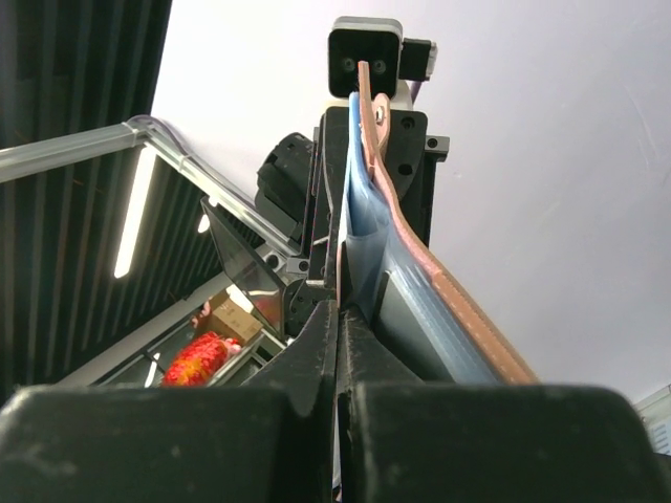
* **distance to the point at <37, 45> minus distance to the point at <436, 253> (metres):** 1.32
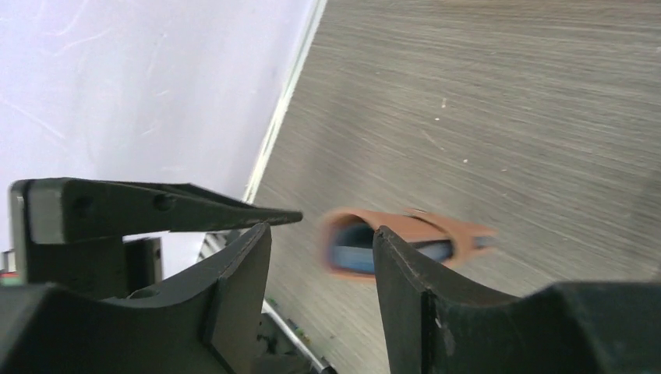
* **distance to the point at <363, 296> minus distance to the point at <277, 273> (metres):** -0.10
